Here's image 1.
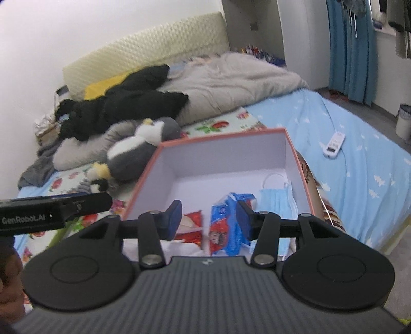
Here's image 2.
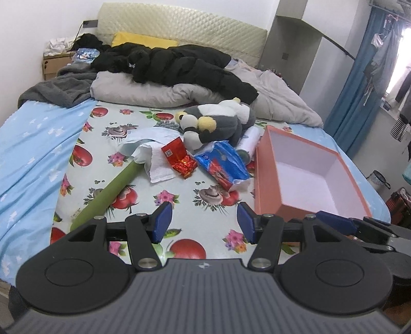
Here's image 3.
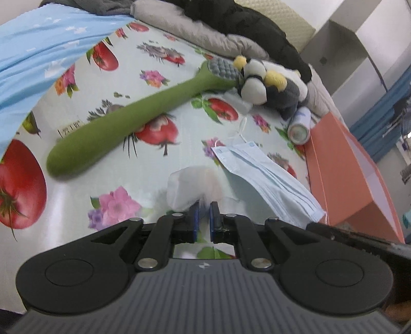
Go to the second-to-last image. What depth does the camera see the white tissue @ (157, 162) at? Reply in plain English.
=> 45.1 centimeters or so.
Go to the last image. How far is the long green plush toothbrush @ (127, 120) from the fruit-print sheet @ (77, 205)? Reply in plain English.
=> Just about 10.8 centimeters.
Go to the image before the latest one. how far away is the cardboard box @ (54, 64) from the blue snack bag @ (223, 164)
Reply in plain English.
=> Looks like 178.6 centimeters.
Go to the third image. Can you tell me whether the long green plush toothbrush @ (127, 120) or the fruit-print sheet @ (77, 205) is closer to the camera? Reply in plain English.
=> The fruit-print sheet, by the look of it.
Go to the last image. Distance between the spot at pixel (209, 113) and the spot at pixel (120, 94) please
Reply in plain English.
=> 15.7 centimeters
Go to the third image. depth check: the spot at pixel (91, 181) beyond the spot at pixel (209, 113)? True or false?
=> false
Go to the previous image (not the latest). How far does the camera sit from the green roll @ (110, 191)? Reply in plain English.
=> Close to 36.7 centimeters.
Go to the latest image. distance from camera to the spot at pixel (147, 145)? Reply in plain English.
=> 22.1 centimeters, roughly.
